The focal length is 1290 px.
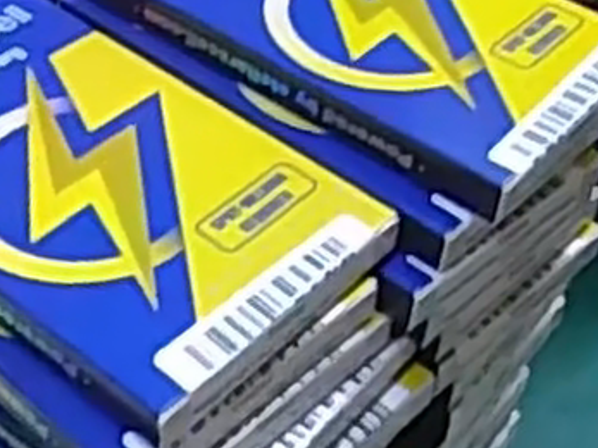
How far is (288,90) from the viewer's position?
318mm

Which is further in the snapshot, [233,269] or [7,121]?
[7,121]

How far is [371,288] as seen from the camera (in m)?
0.300

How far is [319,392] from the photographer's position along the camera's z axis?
0.989 ft

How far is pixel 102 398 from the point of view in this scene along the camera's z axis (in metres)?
0.267

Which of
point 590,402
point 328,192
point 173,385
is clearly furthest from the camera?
point 590,402

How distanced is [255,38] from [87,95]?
0.147 ft

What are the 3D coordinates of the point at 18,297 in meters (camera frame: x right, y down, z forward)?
(-0.060, 0.015, 0.276)

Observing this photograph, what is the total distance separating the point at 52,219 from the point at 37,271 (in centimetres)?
1.5

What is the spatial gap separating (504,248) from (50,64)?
4.86 inches

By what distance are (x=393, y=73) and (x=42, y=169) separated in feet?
0.290

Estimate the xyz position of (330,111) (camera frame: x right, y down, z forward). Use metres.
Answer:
(0.008, -0.027, 0.312)

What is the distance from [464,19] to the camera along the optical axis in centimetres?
33.3

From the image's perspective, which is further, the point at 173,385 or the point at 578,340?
the point at 578,340

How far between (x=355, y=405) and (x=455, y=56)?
0.295 ft

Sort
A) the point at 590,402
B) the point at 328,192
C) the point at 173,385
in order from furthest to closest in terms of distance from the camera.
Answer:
the point at 590,402, the point at 328,192, the point at 173,385

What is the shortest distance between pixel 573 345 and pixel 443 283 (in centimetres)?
21.5

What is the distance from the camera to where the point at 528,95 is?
311mm

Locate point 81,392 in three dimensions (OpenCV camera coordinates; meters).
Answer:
(-0.045, 0.035, 0.270)

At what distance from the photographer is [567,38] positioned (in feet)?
1.079

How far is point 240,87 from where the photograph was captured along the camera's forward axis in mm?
323

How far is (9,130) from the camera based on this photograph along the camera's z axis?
12.16 inches
